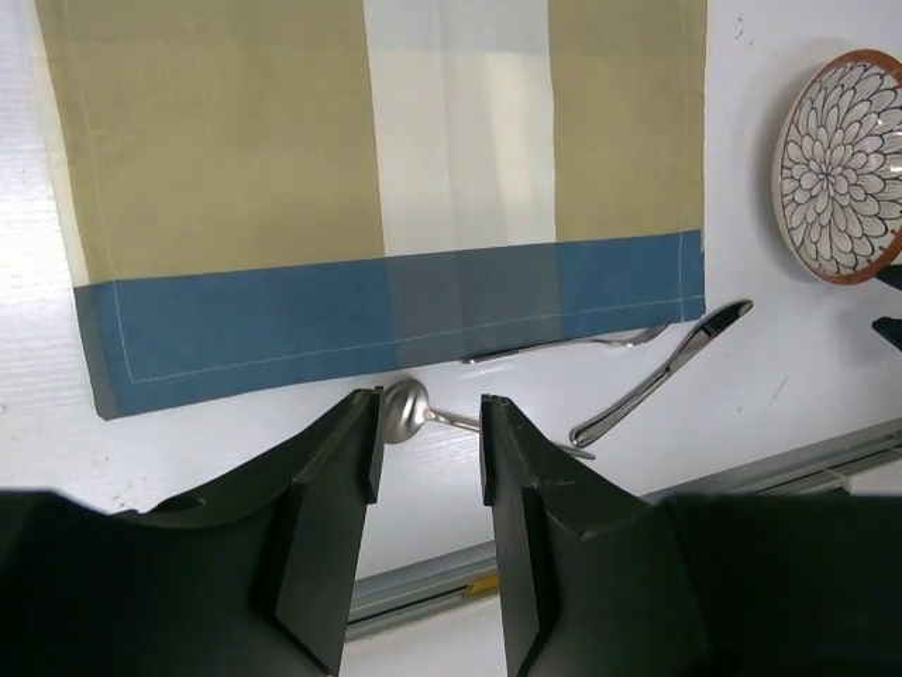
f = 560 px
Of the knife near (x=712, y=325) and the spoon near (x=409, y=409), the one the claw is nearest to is the spoon.
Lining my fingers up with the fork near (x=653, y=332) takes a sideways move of 179 millimeters to the right.
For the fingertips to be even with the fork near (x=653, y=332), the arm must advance 232 millimeters.
